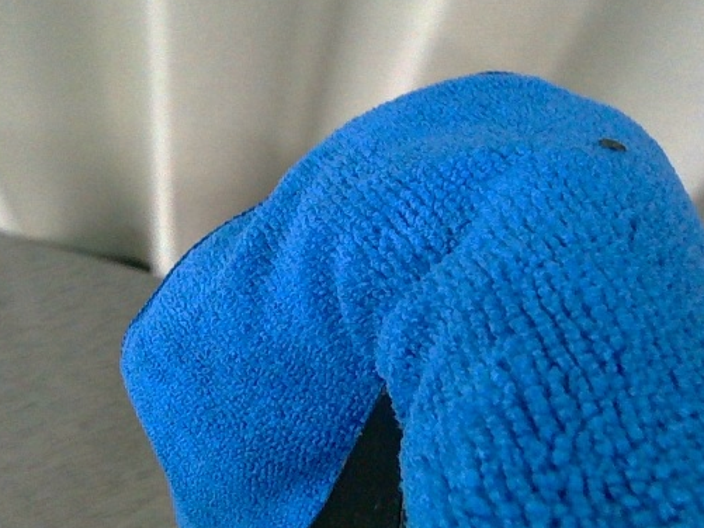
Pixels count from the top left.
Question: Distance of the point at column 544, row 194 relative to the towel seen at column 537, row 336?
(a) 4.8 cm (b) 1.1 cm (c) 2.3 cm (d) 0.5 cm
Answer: c

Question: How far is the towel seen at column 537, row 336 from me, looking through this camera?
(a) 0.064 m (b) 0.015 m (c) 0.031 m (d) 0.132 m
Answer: a

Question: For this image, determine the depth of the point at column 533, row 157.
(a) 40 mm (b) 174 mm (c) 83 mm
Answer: c

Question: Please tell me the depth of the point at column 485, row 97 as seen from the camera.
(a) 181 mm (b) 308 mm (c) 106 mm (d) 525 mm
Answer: c

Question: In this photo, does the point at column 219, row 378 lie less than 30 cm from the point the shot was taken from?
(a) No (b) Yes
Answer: b

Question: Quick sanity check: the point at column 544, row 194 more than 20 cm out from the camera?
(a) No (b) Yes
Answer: a

